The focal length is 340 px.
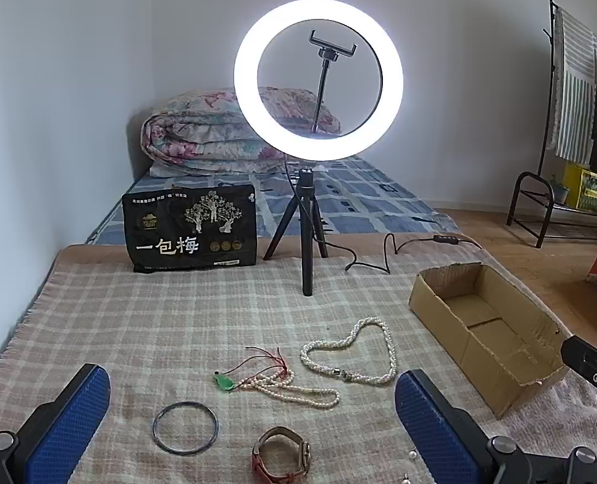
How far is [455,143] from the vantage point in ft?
6.348

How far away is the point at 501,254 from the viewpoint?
5.154 feet

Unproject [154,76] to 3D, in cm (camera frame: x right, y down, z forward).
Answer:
(-67.9, -84.4, 146.4)

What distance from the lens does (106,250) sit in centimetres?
63.0

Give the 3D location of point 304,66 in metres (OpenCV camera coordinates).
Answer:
(0.058, -0.899, 1.603)

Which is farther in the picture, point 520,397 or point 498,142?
point 498,142

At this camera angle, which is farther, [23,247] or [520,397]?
[23,247]

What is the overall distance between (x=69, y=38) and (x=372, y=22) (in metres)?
0.643

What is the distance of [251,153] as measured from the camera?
1265 mm

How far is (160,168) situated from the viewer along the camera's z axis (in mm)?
1193

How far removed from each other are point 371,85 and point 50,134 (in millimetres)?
1600

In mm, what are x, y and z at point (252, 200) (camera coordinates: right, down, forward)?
(-80, -73, 601)

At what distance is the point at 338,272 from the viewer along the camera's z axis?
2.073ft

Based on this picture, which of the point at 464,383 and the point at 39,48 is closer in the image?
the point at 464,383

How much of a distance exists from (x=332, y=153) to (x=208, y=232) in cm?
25.4

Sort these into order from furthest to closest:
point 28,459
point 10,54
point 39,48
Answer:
point 39,48 → point 10,54 → point 28,459

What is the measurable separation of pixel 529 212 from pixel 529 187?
0.932ft

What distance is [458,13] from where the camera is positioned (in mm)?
1560

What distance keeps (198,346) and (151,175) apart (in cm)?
96.5

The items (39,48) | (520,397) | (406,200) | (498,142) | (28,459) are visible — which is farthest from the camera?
(498,142)

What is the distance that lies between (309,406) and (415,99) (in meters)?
1.864

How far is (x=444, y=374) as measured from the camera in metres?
0.409

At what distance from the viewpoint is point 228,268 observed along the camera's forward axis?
2.031 feet
